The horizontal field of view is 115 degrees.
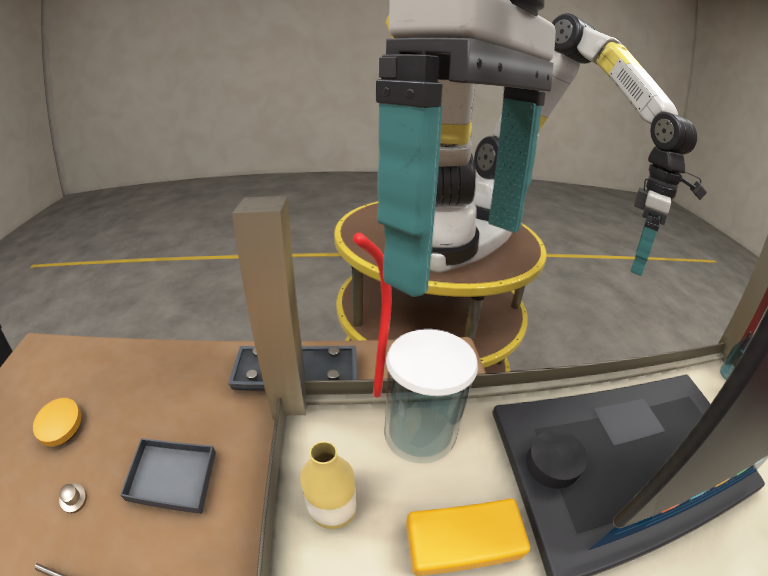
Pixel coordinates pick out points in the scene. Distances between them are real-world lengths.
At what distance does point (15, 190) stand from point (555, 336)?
6.325m

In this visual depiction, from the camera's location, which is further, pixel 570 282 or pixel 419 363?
pixel 570 282

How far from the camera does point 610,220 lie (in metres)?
3.941

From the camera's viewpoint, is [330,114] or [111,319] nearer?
[111,319]

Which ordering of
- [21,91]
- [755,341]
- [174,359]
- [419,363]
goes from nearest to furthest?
[755,341]
[419,363]
[174,359]
[21,91]

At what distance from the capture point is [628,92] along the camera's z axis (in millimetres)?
570

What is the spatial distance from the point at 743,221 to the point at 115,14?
928.1 cm

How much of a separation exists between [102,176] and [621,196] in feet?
25.946

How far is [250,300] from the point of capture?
445mm

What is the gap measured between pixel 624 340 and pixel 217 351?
2277mm

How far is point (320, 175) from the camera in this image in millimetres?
4763

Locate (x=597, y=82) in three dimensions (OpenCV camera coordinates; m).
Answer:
(3.108, -2.992, 4.416)

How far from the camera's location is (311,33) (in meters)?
3.941

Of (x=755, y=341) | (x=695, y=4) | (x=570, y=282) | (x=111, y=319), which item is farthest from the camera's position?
(x=695, y=4)

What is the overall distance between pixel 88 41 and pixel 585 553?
6562 mm

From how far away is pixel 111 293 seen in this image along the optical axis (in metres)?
2.274

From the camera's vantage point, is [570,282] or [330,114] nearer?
[570,282]

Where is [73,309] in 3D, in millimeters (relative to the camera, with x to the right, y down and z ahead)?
(-2189, 152, 2078)

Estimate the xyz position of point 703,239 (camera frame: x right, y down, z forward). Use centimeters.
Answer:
(420.8, -63.9, 378.6)

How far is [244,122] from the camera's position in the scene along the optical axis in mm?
4458

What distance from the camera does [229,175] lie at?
4814 mm

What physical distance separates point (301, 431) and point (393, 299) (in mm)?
647

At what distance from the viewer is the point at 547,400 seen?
1.868ft
